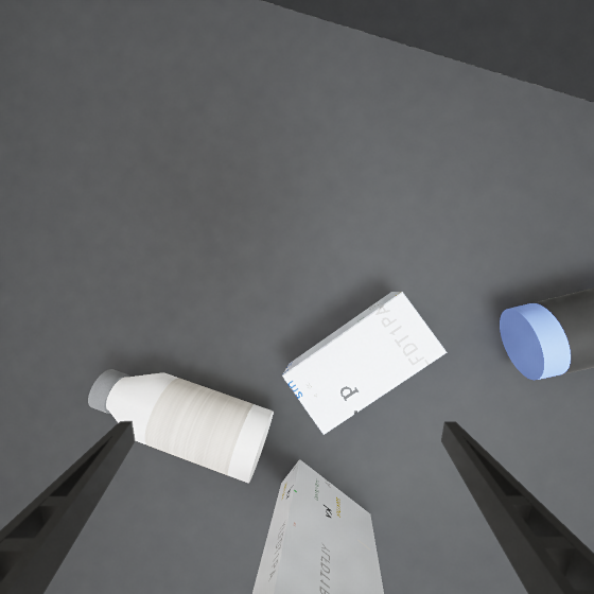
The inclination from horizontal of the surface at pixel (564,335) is 13°.
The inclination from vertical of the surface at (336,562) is 0°.
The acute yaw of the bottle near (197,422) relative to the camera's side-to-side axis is 17°.
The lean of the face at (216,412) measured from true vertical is 38°.
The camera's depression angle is 84°.
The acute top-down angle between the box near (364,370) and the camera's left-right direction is 36°.
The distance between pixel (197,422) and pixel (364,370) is 11.7 centimetres.
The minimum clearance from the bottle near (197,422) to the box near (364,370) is 2.6 centimetres.
